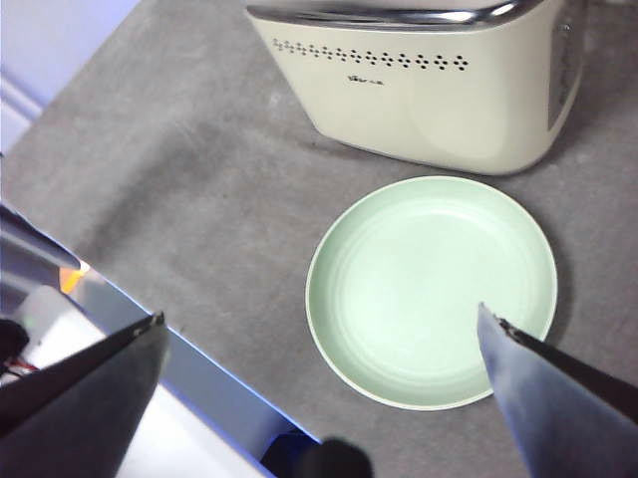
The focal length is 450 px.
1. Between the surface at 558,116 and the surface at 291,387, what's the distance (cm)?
Roughly 31.7 centimetres.
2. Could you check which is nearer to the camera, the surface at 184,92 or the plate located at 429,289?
The plate located at 429,289.
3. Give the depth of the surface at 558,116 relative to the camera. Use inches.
Roughly 14.4 inches.
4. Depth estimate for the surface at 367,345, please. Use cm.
Roughly 37.6 centimetres.
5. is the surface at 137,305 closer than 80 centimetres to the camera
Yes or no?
Yes.
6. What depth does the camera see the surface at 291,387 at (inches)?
Roughly 15.3 inches.
